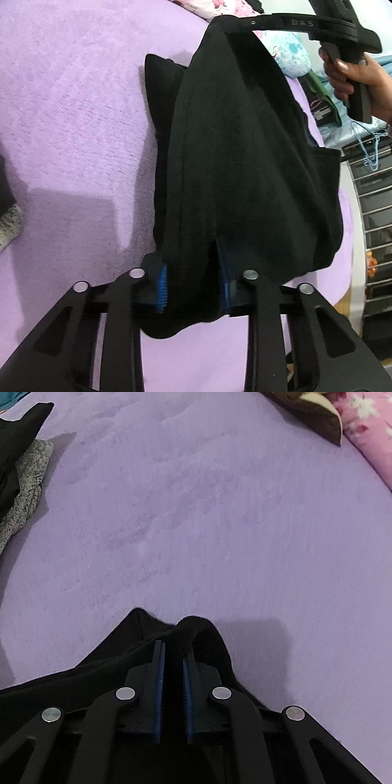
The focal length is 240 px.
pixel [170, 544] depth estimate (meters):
0.261
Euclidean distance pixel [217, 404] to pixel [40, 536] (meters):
0.392
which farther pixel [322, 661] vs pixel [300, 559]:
pixel [300, 559]
